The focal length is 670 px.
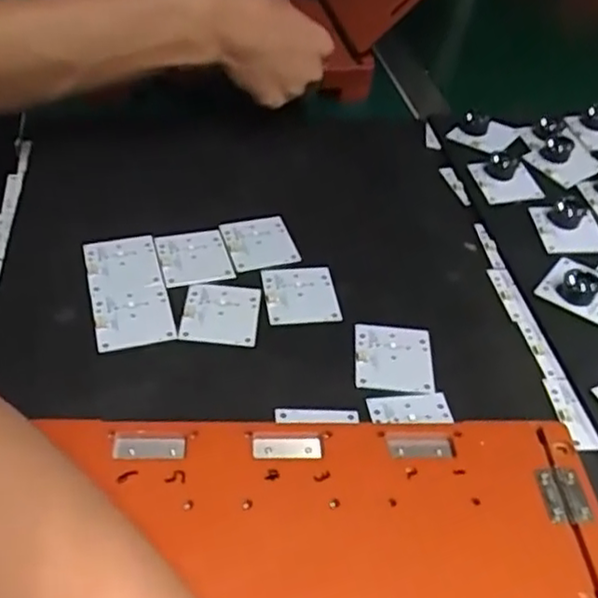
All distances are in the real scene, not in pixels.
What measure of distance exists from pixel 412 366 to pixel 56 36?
322 millimetres

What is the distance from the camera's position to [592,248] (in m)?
0.45

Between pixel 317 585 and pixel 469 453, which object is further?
pixel 469 453

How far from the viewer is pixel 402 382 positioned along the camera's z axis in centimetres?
37.3

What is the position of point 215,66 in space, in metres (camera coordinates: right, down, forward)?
(-0.058, -0.162, 0.467)

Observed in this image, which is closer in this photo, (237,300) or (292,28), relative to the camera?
(237,300)

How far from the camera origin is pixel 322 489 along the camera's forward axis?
282mm

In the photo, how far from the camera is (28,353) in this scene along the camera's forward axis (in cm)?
38.2

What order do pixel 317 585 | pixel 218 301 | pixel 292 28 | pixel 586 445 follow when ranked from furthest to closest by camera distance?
pixel 292 28, pixel 218 301, pixel 586 445, pixel 317 585

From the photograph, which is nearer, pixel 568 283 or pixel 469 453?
pixel 469 453

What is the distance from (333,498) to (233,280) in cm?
17.9

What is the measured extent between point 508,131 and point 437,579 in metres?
0.40

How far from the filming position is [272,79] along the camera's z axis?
1.717ft

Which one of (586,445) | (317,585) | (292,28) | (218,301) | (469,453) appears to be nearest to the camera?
(317,585)

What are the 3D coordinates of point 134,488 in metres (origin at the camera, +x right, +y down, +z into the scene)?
(-0.068, 0.078, 0.276)

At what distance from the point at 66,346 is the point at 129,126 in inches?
9.27

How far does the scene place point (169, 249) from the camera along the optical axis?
43.2 centimetres

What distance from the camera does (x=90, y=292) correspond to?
1.328 ft

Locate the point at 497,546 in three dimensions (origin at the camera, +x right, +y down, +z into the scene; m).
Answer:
(0.080, 0.099, 0.269)

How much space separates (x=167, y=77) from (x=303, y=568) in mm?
340

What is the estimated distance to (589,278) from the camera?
41.0 centimetres

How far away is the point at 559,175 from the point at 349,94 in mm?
212

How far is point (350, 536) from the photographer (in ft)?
0.88
